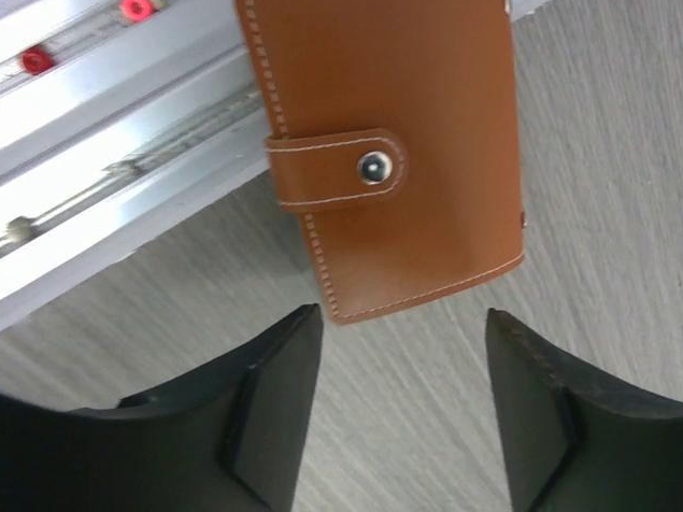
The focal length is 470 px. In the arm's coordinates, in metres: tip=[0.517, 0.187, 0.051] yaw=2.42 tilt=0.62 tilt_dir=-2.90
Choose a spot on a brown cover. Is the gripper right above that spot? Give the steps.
Brown cover: at (385, 68)
Where the gripper would land: (385, 294)
Offset right in the picture ≈ 0.000 m
Offset up in the picture ≈ 0.072 m
Picture right, in the arm's axes = (cos(yaw), sin(yaw)) = (cos(2.42), sin(2.42)) = (-0.751, 0.661)
Picture up, in the arm's axes = (-sin(yaw), cos(yaw)) = (-0.661, -0.751)
Move = offset right × picture right + offset up × picture up = 0.000 × (-0.751, 0.661) + 0.072 × (-0.661, -0.751) = (-0.048, -0.054) m
Goal = tip + move = (0.517, 0.187) + (-0.048, -0.054) = (0.469, 0.133) m
Length of the move = √((-0.048)² + (-0.054)²) = 0.072 m
Lined up (within 0.02 m)? 0.072 ≥ 0.02, so no
